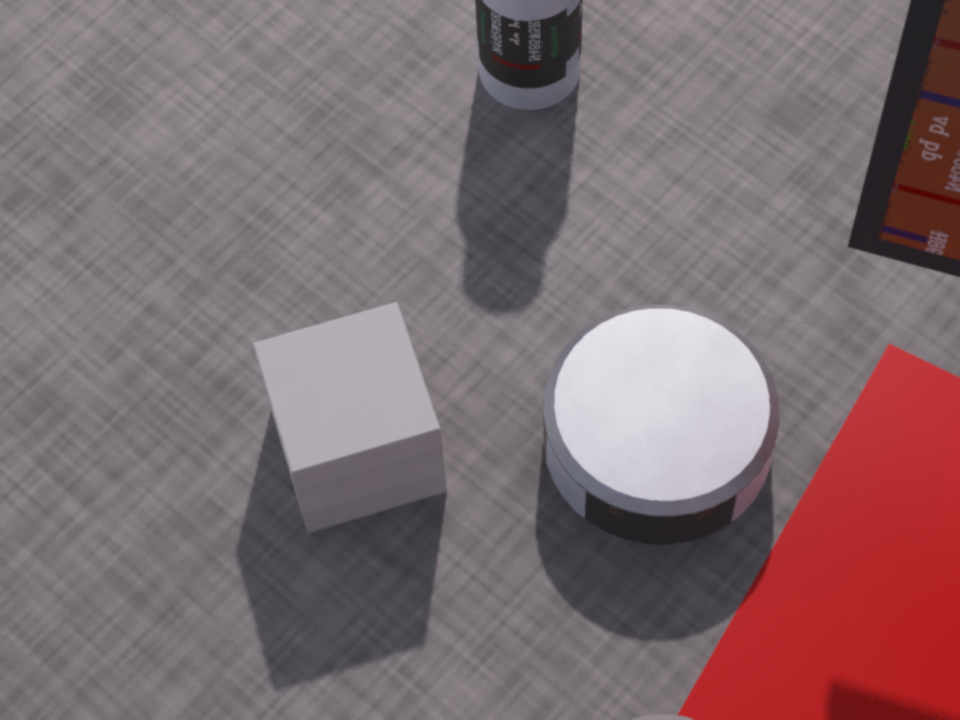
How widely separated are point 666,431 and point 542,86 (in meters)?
0.17

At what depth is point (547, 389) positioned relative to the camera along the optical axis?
0.72m

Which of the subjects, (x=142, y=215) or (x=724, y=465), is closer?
(x=724, y=465)

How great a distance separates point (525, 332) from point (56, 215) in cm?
19.6

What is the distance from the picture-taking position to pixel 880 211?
0.64 m

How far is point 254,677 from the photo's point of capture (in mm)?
710

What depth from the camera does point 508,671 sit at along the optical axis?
0.71 meters

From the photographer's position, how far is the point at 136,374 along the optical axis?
769 mm

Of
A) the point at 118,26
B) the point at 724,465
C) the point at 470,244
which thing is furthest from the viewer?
the point at 118,26

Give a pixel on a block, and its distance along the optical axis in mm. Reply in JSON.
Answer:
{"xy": [353, 416], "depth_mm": 697}

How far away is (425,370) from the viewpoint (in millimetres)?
766

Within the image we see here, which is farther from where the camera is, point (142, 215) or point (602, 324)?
point (142, 215)

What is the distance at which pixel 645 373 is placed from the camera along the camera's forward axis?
0.72 m

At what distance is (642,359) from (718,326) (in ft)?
0.10

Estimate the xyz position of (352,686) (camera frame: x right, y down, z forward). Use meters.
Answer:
(-0.045, 0.116, 0.708)

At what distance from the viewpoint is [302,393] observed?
2.304 ft

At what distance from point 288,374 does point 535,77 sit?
0.18 meters

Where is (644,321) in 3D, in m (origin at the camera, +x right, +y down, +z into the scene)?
(0.060, -0.014, 0.733)
